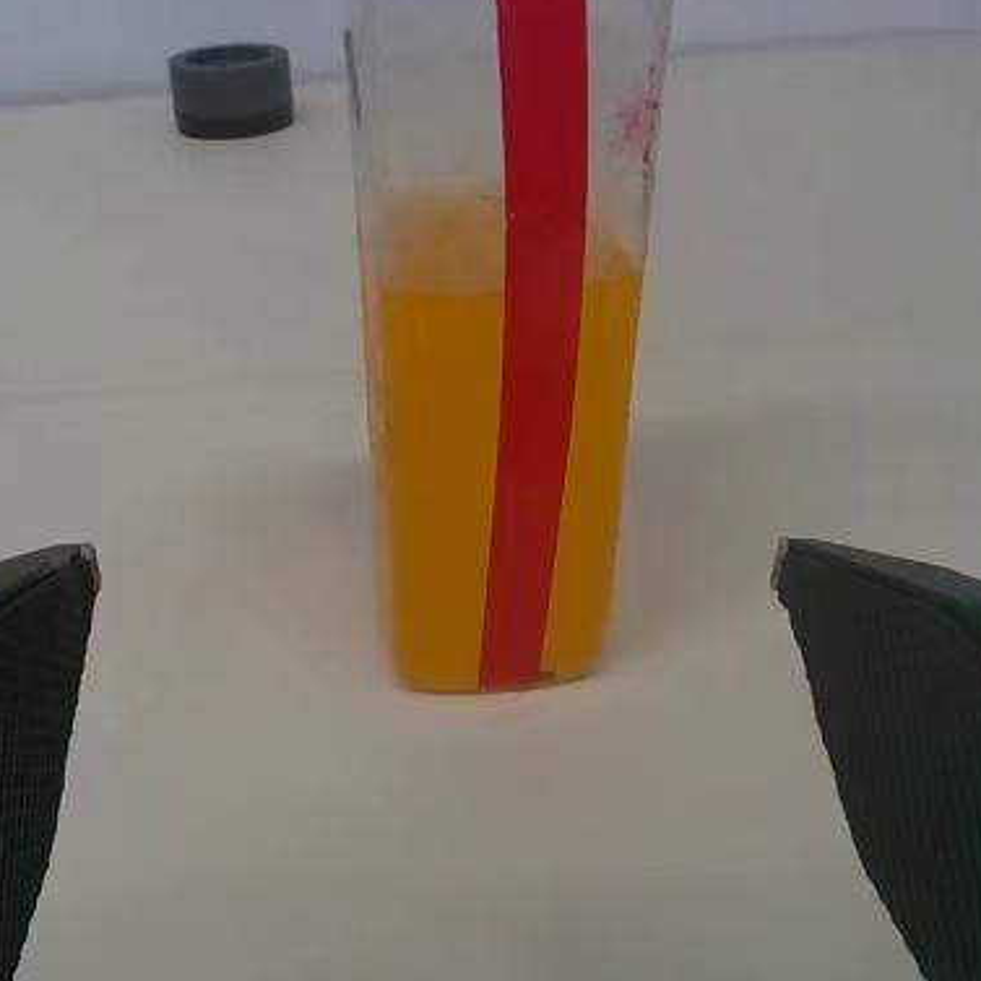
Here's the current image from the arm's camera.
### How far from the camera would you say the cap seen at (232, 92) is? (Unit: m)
0.55

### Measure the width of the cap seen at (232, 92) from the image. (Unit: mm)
63

